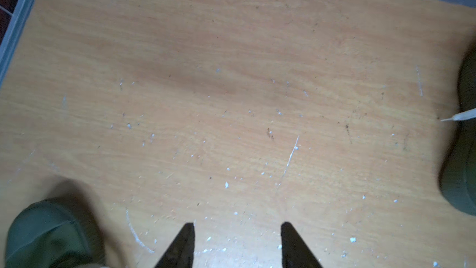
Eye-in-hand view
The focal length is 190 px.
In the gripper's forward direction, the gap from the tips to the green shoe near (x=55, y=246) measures 7 centimeters.
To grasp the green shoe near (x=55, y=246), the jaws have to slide left.
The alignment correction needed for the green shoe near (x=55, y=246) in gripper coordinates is 21 centimeters to the left and 13 centimeters down.
